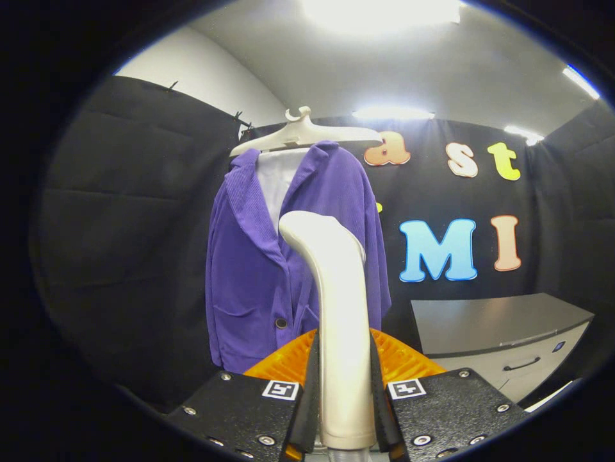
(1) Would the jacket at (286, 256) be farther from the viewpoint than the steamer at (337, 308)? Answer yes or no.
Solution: yes
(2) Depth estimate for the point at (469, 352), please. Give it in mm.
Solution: 224 mm
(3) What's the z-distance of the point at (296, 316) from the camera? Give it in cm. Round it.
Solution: 33 cm
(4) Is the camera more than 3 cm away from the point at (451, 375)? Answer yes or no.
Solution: yes
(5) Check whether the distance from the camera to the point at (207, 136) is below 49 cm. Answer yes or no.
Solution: no
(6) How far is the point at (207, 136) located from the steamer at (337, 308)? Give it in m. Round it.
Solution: 1.23 m
